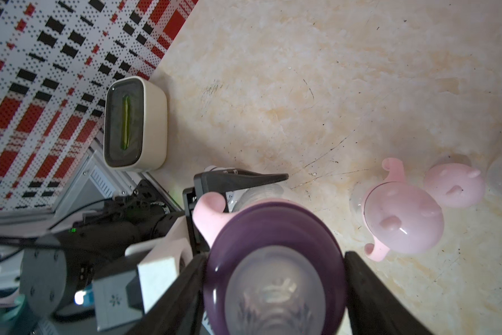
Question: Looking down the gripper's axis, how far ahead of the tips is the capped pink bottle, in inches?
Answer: About 2.9 in.

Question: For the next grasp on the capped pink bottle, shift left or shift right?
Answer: It's right for the capped pink bottle.

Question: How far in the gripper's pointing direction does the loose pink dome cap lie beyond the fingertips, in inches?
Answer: Around 7.0 in to go.

